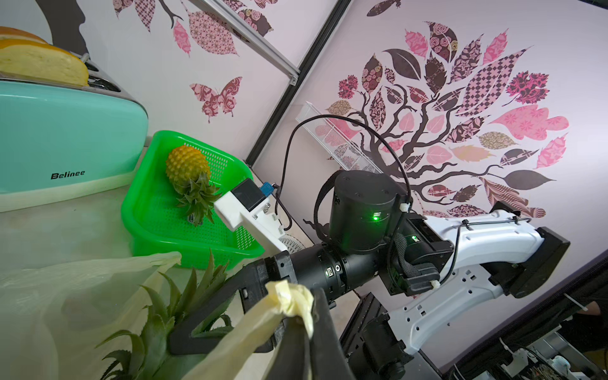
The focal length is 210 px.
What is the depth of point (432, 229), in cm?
26.8
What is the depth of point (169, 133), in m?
0.57
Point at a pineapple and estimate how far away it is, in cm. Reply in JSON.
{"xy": [188, 172], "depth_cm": 52.0}
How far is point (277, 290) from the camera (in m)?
0.08
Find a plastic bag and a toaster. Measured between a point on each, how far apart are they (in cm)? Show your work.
Plastic bag: pixel (288, 301), depth ≈ 7.9 cm
Toaster: pixel (72, 132), depth ≈ 32.6 cm
Difference across the image ≈ 36.9 cm
Depth difference = 32.6 - 7.9 = 24.7 cm
Total distance = √(difference across the image² + depth difference²) = √(36.9² + 24.7²) = 44.4 cm
